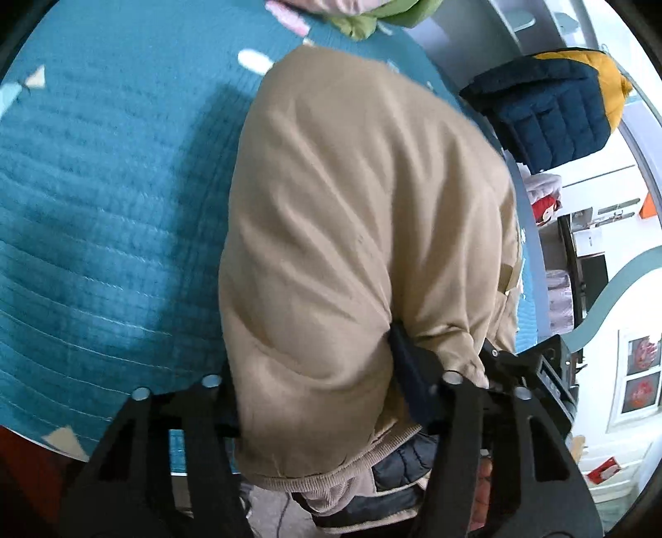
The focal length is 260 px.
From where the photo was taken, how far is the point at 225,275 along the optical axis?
0.300 ft

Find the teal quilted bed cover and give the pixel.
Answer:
[104,186]

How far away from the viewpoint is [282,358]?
0.08m

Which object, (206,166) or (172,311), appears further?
(206,166)

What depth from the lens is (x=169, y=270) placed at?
123 mm

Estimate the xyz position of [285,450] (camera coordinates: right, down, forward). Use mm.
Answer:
(-17, 70, 77)

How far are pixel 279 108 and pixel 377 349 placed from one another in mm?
105

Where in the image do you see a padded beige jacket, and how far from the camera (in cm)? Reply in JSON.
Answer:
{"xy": [352, 215], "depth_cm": 8.8}

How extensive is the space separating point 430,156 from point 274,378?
11.1 cm

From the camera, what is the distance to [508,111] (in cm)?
59.4

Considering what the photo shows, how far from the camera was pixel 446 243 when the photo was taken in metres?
0.10

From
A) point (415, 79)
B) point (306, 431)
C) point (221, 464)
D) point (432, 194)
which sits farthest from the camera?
point (415, 79)

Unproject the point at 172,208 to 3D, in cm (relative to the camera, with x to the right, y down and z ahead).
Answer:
(-9.5, -3.5, 12.9)

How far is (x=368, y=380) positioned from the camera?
93mm

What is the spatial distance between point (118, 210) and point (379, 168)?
0.467ft

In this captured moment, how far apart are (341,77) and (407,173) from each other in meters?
0.05

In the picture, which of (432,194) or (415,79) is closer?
(432,194)

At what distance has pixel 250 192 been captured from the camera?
0.286 feet

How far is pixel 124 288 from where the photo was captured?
10.4cm
